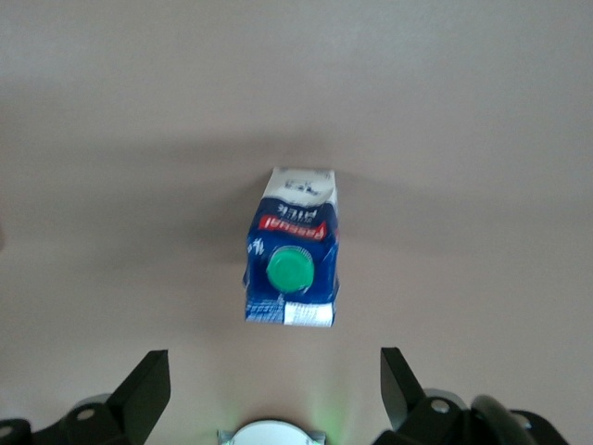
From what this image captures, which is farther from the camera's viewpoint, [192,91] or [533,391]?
[533,391]

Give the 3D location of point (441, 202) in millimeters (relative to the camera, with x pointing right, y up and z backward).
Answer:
(181, 27, -452)

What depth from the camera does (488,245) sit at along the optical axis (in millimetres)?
470

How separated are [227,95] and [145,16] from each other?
0.118m

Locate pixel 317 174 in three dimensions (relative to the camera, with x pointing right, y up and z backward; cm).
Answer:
(2.2, 5.8, -42.1)

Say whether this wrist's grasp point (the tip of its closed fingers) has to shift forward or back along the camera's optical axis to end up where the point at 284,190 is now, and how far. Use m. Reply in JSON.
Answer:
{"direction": "forward", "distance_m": 0.199}

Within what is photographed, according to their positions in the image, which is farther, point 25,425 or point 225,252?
point 225,252

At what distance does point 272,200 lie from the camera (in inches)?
13.19

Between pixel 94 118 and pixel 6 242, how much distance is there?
22.9 cm

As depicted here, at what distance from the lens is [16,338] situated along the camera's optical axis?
1.812 feet

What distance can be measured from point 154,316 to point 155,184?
0.203m

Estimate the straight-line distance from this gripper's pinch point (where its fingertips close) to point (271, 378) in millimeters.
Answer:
444

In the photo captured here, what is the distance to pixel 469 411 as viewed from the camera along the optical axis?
0.110 m

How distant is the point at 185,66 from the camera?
40.3 cm

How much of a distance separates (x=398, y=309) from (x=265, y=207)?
29.2cm

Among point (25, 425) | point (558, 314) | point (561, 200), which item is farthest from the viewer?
point (558, 314)

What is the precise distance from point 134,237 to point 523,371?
606mm

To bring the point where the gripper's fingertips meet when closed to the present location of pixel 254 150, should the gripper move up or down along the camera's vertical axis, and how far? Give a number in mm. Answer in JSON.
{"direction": "up", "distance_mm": 149}

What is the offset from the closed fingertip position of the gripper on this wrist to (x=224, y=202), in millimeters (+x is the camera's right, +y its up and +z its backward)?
(-84, 87, -298)

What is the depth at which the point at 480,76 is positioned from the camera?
0.397 m

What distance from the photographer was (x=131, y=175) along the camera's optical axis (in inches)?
17.78

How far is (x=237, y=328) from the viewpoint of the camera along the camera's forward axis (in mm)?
533

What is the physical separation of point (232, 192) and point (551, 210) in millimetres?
406

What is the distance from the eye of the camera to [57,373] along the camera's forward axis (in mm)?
576

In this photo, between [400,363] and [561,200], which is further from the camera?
[561,200]

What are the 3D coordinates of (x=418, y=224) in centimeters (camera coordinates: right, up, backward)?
(15.5, -0.1, -46.3)

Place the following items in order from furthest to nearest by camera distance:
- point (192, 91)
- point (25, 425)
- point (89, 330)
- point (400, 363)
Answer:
point (89, 330) > point (192, 91) > point (400, 363) > point (25, 425)
